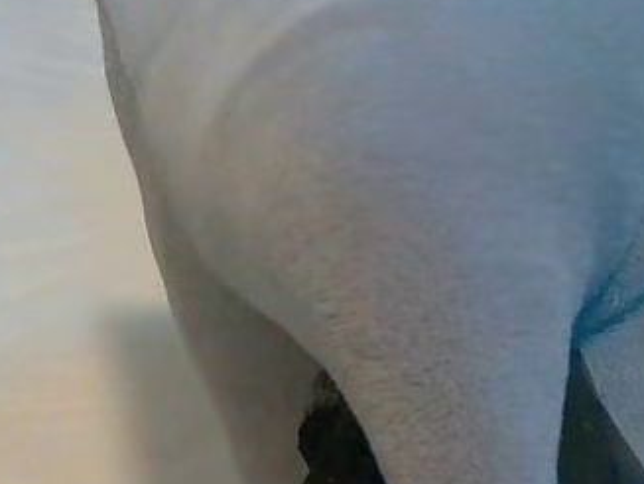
The spot at pixel (438, 400) is how far from the camera, in m?
0.061 m
Checking: how far is the spot at pixel (530, 0) from my camera right now, in m?
0.094 m
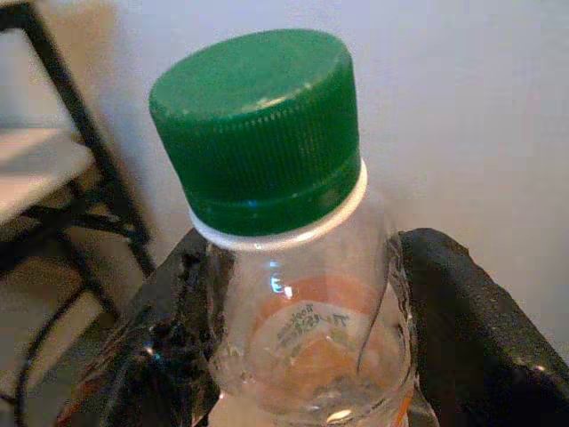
The spot at pixel (549, 82) is how far from the camera, in m?
0.291 m
Checking: how far is the spot at pixel (484, 204) from my camera right now, in m?
0.380 m
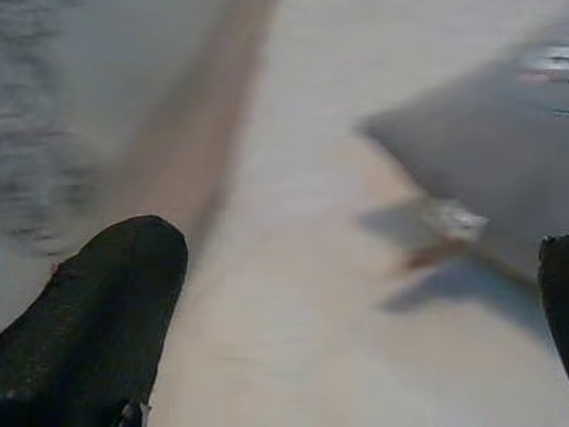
The spot at pixel (223, 395) is how far from the camera, in m?
0.330 m
Checking: how far is the spot at pixel (555, 69) from my camera right now, in m?
0.283 m
